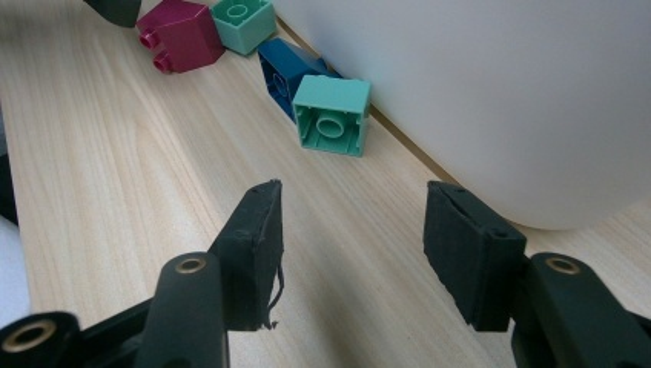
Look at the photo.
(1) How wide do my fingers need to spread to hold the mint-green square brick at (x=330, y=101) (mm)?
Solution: 33 mm
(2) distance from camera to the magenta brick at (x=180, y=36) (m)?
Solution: 0.192 m
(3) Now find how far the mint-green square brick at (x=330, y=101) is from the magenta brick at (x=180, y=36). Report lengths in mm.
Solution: 111 mm
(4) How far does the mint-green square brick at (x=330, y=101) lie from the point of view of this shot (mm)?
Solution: 143 mm
